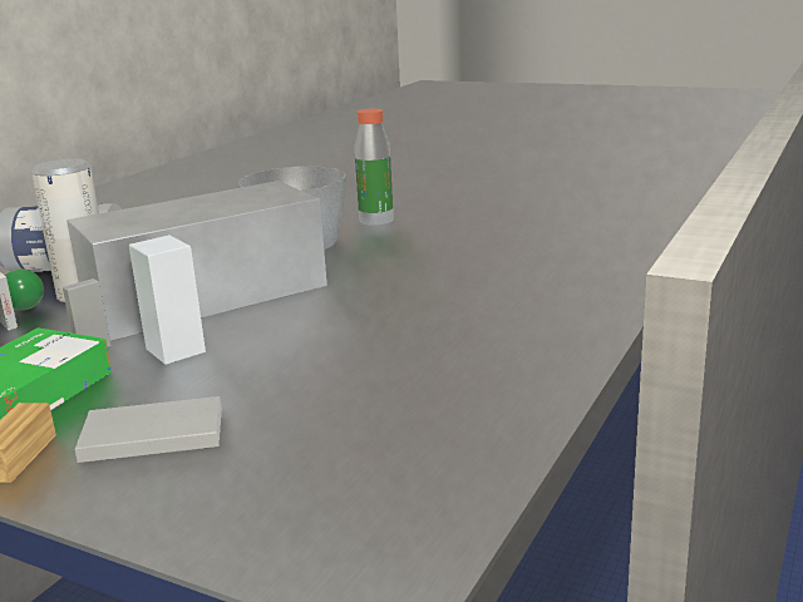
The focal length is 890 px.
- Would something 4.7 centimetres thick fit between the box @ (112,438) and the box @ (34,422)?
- Nope
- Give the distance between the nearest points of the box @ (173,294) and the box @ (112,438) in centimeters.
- About 8.9 centimetres
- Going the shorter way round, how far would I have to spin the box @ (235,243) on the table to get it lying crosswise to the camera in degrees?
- About 32°
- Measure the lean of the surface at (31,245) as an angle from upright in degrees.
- About 6°
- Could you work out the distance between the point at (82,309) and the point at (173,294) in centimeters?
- About 8.8 centimetres
